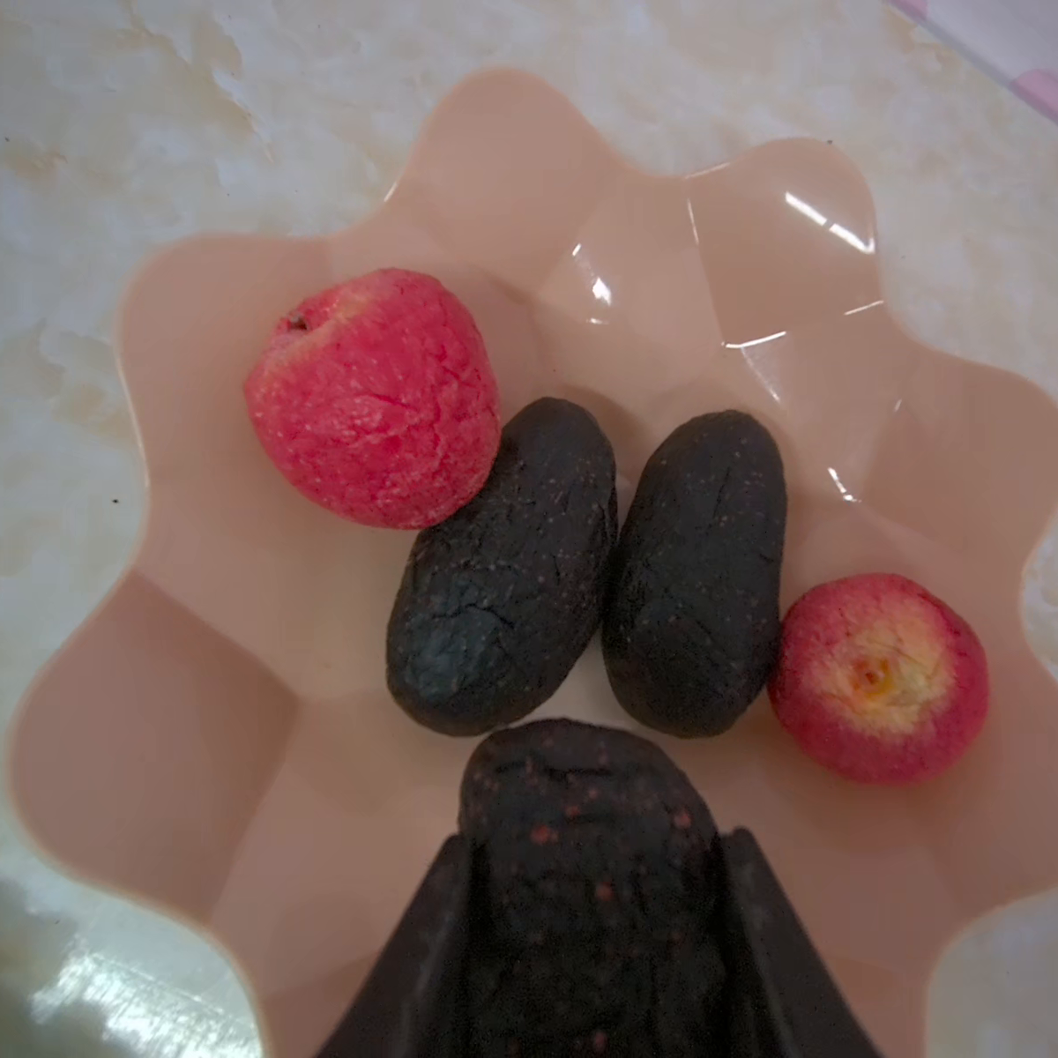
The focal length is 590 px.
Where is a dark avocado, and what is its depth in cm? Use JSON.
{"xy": [698, 556], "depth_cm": 15.6}
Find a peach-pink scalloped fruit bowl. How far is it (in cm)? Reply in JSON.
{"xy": [228, 780], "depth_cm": 13.3}
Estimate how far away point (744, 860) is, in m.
0.084
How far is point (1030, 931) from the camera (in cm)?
20.6
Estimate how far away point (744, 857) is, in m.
0.085
